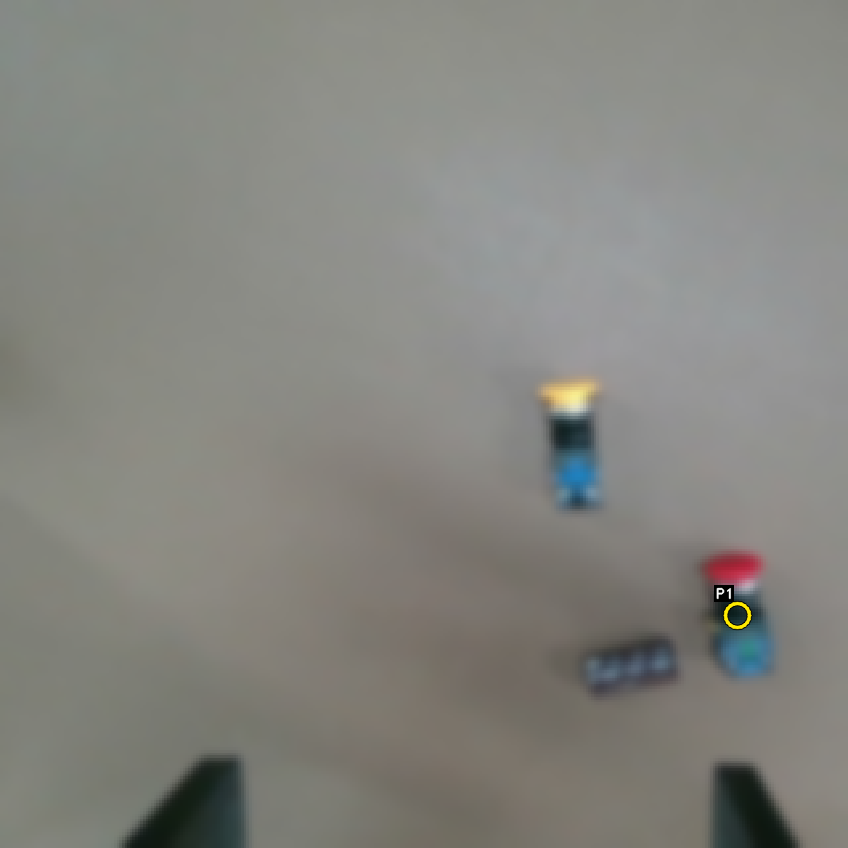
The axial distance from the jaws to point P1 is 14 inches.
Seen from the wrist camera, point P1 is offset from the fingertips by 6 inches to the right.
